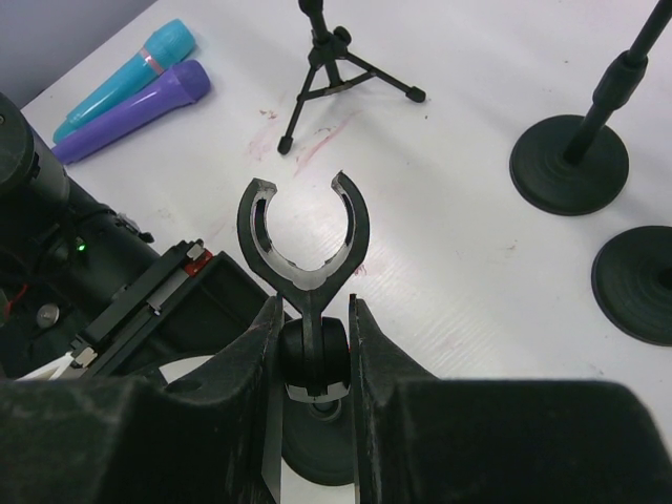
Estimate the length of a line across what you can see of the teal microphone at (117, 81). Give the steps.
True size ≈ 20.3 cm
Opposite edges: (65, 120), (188, 31)
Size in pixels = sqrt((188 - 65)^2 + (120 - 31)^2) = 152 px
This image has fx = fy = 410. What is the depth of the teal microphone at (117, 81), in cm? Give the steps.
Distance = focal length * true size / size in pixels = 410 * 20.3 / 152 = 54.8 cm
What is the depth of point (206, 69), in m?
0.563
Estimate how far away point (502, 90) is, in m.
0.466
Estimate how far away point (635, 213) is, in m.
0.397
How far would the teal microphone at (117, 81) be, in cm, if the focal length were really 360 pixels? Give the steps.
Distance = focal length * true size / size in pixels = 360 * 20.3 / 152 = 48.1 cm
